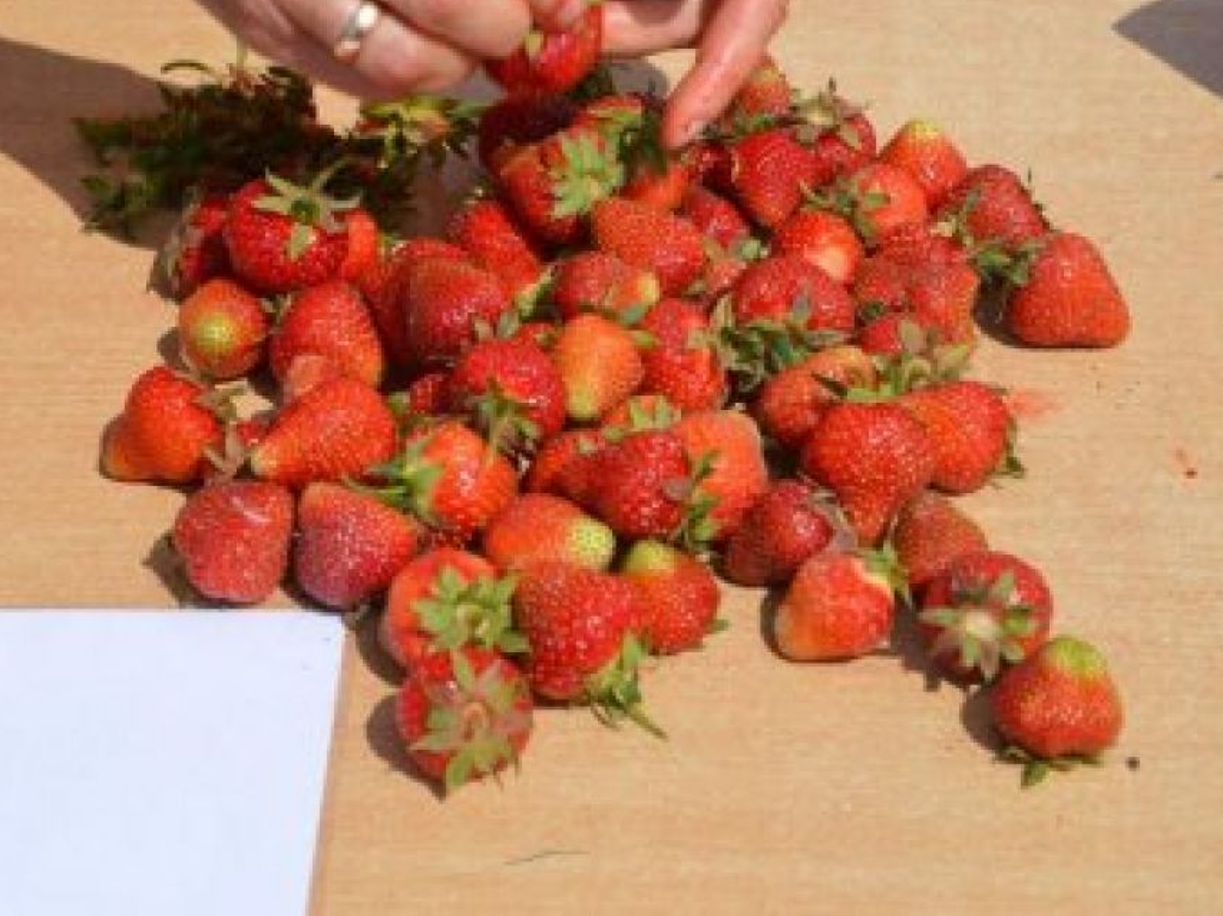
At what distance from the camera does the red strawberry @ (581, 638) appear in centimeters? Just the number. 106.1
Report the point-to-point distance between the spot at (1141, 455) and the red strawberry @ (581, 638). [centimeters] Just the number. 21.8
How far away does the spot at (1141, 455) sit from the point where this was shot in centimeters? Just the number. 117.4
